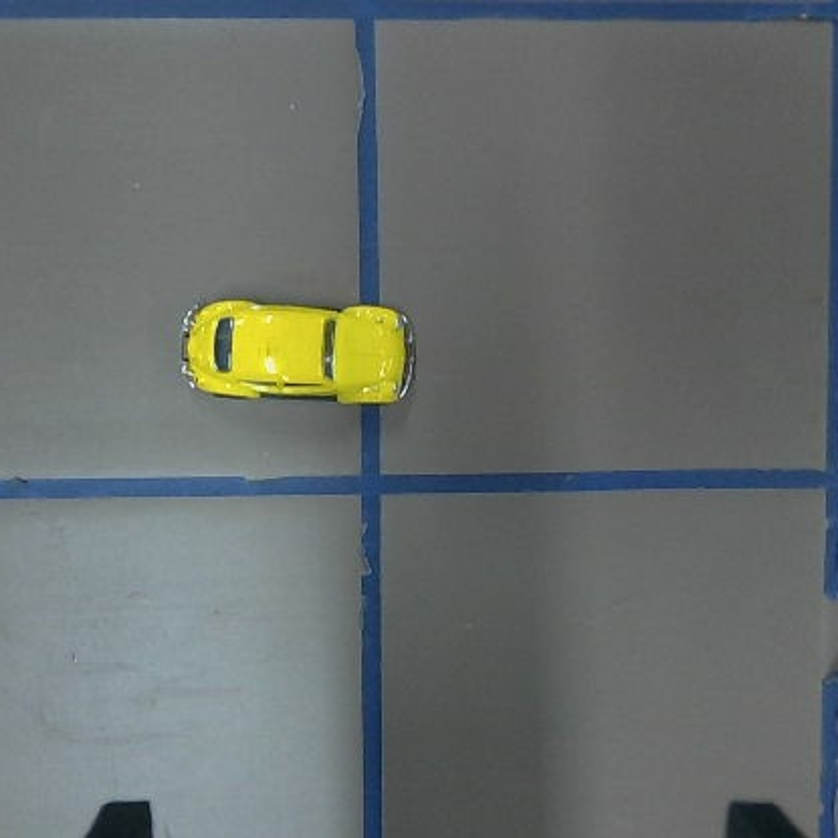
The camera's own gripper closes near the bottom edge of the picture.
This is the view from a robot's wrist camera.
Which side of the fingers is the yellow beetle car on, and how far over? Report lengths in centimetres.

1.7 left

With 20 cm more along my pointing direction, would I still be short of the yellow beetle car?

yes

